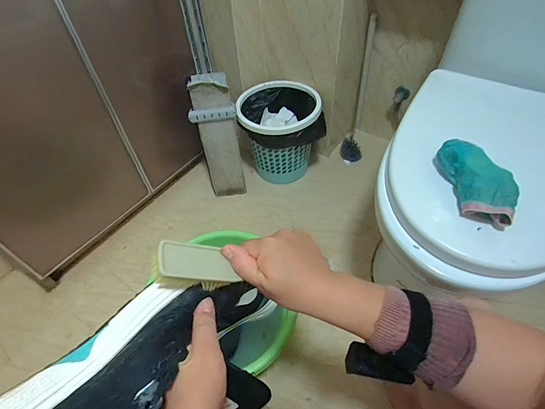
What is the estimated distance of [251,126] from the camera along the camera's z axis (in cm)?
90.8

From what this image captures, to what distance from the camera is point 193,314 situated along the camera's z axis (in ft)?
1.072

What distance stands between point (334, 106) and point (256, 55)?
0.305 m

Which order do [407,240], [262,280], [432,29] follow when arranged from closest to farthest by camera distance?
[262,280] < [407,240] < [432,29]

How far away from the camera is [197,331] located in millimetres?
307

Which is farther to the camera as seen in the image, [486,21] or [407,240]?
[486,21]

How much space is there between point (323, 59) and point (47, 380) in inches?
36.57

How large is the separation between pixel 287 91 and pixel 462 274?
787 millimetres

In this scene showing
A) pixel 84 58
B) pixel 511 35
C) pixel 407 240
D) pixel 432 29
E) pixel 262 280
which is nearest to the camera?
pixel 262 280

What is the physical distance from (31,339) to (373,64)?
50.54 inches

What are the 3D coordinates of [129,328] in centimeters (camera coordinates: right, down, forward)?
(-13.6, 11.8, 30.5)

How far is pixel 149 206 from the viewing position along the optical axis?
1.083 m

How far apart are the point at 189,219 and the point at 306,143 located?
459 millimetres

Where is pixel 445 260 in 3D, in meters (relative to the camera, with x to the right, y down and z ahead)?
(0.263, 0.085, 0.480)

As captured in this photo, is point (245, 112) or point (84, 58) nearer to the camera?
point (84, 58)

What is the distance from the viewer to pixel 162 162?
43.29 inches

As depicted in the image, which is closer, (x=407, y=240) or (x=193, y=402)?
(x=193, y=402)

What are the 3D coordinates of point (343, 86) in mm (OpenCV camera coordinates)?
(232, -385, 1006)

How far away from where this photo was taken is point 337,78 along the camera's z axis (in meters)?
0.949

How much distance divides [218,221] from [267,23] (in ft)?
2.090

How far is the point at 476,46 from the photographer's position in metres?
1.104

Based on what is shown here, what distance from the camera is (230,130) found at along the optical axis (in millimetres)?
942

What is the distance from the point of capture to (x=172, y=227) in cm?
102.6
